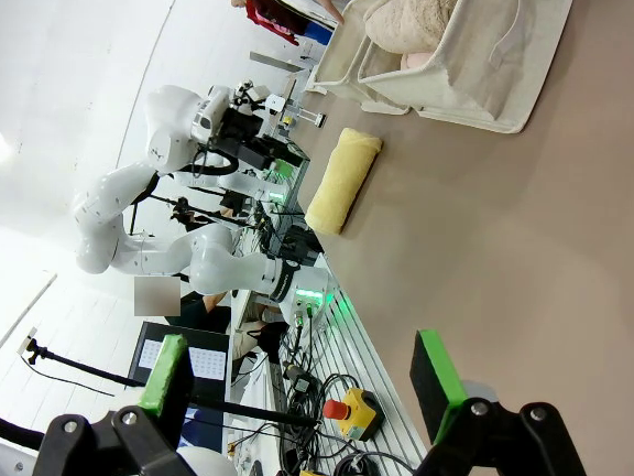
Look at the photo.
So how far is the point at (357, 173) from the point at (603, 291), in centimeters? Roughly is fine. They're about 54 centimeters apart.
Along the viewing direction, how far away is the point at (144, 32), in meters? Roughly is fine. I'd estimate 3.88 meters.
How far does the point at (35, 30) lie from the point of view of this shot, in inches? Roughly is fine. Estimated at 134 inches.
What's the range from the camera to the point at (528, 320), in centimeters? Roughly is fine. 31 centimeters or so.
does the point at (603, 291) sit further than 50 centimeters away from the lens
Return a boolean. False
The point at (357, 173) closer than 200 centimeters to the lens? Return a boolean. True
